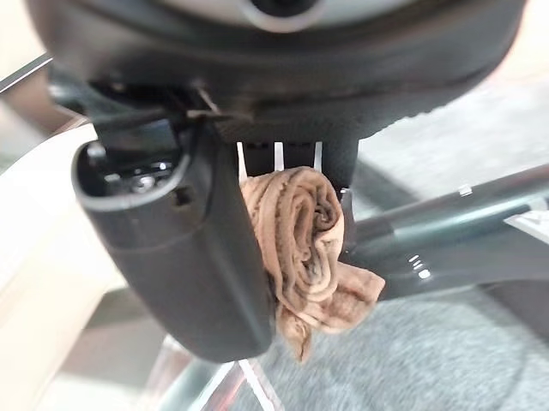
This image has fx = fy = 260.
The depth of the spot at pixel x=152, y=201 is 2.1in.
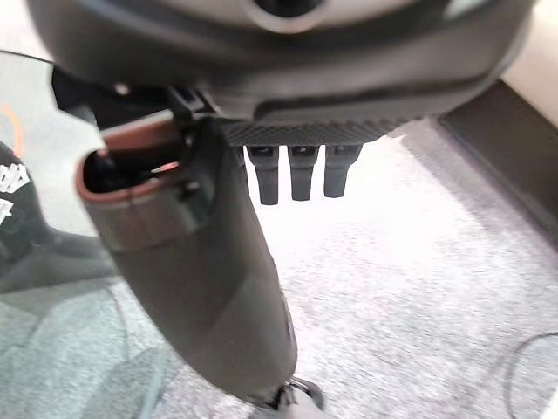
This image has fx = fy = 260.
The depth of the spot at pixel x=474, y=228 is 25.3in.
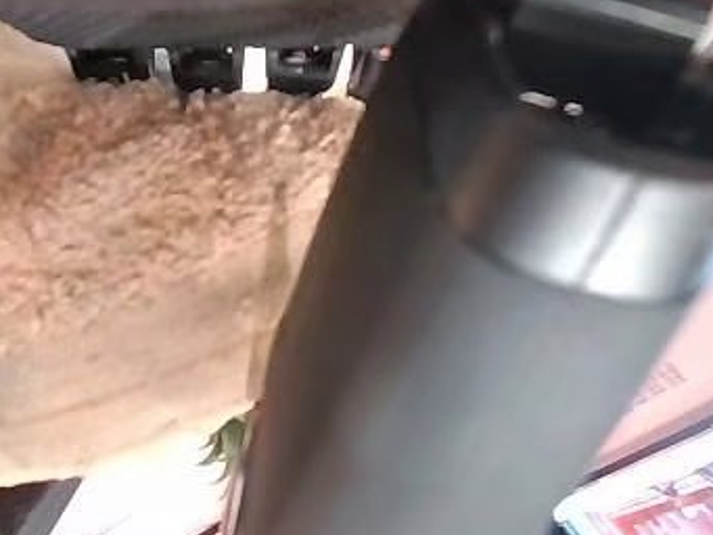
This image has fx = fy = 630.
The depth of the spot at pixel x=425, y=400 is 3.0in.
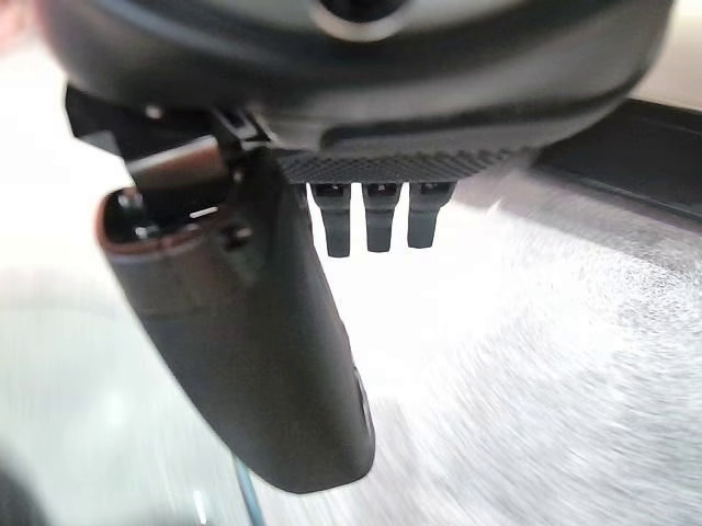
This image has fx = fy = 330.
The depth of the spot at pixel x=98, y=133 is 2.1in.
